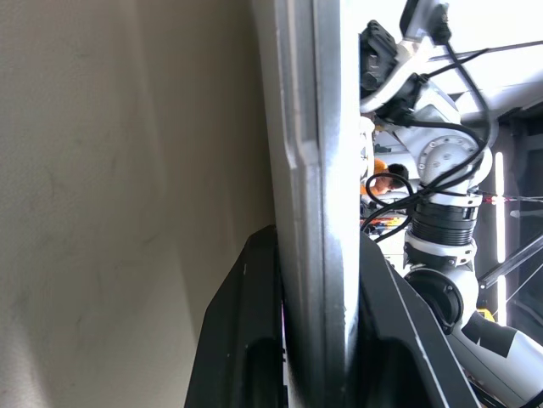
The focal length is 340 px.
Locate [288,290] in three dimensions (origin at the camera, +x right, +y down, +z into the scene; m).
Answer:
(0.003, 0.017, 0.067)

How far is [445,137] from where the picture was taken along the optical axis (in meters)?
0.303

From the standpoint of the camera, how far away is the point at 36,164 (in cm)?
7.7

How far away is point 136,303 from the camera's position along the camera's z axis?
3.89 inches

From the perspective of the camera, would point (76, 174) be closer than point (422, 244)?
Yes

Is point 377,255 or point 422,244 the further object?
point 422,244

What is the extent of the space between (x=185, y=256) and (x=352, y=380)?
2.71 inches

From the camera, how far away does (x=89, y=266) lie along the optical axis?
8.9cm

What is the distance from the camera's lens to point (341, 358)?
6.1 cm

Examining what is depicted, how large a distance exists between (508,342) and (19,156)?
1.375 ft

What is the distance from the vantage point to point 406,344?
5.6cm

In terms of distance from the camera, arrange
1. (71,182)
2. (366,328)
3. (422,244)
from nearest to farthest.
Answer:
(366,328)
(71,182)
(422,244)

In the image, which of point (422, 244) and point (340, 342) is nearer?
point (340, 342)

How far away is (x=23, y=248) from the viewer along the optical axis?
76 mm

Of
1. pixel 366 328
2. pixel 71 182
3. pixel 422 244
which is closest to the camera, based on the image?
pixel 366 328

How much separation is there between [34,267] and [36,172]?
0.022 meters

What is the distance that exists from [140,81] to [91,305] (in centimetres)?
6.5

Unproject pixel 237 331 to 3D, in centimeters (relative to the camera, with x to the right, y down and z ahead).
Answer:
(-0.6, 2.3, 6.1)

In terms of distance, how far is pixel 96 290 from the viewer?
0.090m

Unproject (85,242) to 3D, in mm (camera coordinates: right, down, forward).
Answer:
(-50, 10, 88)

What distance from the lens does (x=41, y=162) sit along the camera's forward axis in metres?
0.078

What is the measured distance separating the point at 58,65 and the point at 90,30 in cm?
1.4

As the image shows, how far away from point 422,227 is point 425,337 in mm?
296
